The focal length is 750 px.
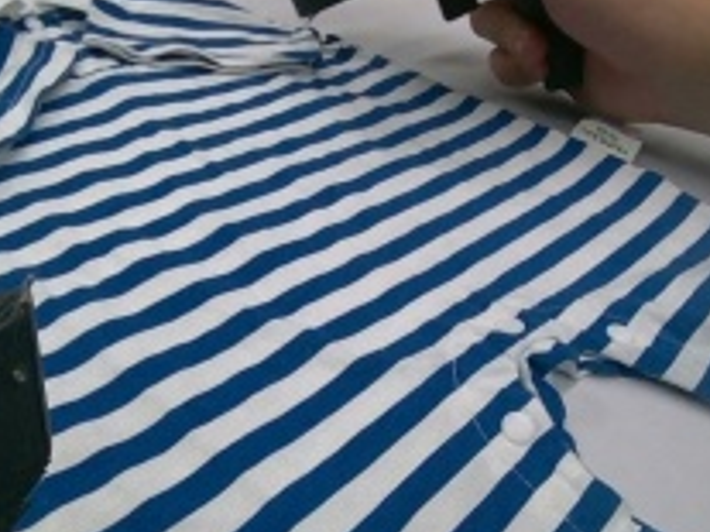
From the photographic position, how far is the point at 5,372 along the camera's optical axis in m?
0.079

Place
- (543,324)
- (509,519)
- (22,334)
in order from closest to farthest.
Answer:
(22,334) < (509,519) < (543,324)

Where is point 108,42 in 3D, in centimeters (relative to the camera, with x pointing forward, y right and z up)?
(34.7, -11.5, 10.3)

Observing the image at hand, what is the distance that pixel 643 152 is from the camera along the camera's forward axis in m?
0.371

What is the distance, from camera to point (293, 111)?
1.122 feet

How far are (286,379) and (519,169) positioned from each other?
0.561ft

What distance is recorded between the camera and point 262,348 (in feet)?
0.719

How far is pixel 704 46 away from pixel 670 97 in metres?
0.029

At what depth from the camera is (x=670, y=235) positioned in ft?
1.032

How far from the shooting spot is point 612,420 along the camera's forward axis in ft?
0.735

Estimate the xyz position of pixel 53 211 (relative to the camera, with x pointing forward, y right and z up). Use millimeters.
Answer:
(255, -104, 19)

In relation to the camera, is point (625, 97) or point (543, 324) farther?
point (625, 97)

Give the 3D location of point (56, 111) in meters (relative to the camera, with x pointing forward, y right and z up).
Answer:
(0.309, -0.124, 0.064)

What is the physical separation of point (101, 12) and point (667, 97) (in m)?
0.274

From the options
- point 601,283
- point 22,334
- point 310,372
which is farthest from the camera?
point 601,283

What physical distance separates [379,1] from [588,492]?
376mm

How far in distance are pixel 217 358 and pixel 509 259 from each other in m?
0.120

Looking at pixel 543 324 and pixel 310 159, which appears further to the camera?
pixel 310 159

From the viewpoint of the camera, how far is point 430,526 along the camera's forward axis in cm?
18.0

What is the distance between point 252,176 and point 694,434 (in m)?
0.180

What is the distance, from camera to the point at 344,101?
0.358 metres

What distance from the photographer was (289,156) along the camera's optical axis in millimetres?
313

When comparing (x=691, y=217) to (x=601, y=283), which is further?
(x=691, y=217)
